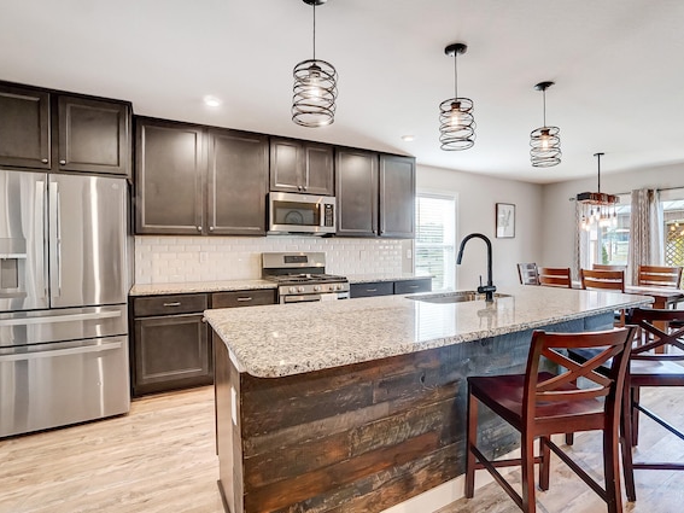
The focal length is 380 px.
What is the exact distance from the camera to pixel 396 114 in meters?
3.32

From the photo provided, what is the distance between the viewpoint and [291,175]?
4.03m

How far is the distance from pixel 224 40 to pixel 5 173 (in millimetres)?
1726

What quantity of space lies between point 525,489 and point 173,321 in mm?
2821

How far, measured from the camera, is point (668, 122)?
134 inches

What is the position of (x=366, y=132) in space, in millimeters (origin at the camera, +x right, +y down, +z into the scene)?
(246, -1242, 3830)

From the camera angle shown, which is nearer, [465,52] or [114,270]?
[465,52]

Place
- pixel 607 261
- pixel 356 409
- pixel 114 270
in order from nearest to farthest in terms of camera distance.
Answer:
1. pixel 356 409
2. pixel 114 270
3. pixel 607 261

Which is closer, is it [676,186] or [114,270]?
[114,270]

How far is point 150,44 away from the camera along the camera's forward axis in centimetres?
221

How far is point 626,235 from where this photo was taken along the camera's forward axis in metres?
5.76

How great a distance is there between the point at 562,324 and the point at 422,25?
1805 mm

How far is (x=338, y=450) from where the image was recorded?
1.48m

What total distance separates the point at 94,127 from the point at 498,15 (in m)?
2.88

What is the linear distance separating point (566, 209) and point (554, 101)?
13.3ft

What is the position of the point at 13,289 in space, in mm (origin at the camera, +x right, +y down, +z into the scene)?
(-2163, 215, 2611)

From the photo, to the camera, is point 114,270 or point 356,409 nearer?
point 356,409

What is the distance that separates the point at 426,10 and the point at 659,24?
123 cm

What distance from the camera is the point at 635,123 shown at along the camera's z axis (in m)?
3.46

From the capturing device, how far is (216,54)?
7.65 feet

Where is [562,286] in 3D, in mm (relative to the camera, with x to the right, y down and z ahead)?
(2515, 343, 4279)

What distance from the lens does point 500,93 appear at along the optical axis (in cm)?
283

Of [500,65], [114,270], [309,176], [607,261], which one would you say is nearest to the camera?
[500,65]
